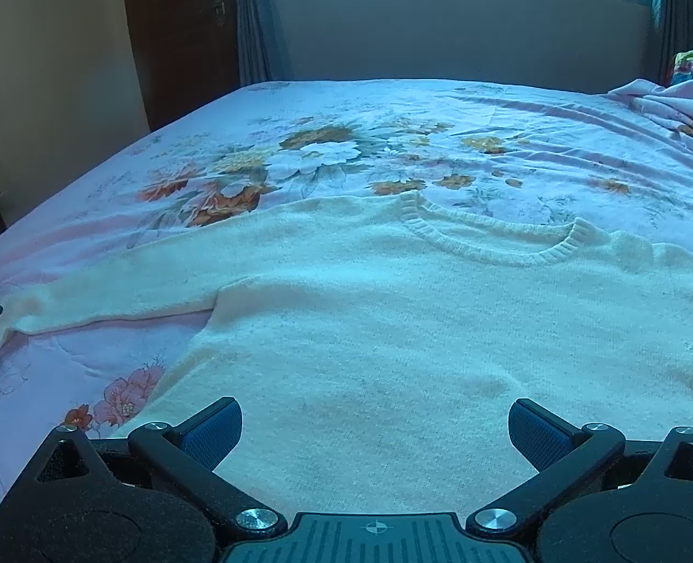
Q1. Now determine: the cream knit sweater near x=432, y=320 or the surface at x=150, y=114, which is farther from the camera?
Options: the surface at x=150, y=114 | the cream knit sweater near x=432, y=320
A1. the surface at x=150, y=114

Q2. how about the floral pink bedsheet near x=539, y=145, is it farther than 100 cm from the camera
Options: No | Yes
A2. No

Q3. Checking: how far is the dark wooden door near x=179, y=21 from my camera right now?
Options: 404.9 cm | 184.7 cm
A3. 184.7 cm

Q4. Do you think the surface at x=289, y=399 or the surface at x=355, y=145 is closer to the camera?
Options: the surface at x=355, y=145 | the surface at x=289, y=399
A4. the surface at x=289, y=399

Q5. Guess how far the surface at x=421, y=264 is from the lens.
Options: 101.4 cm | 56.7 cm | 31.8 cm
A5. 31.8 cm

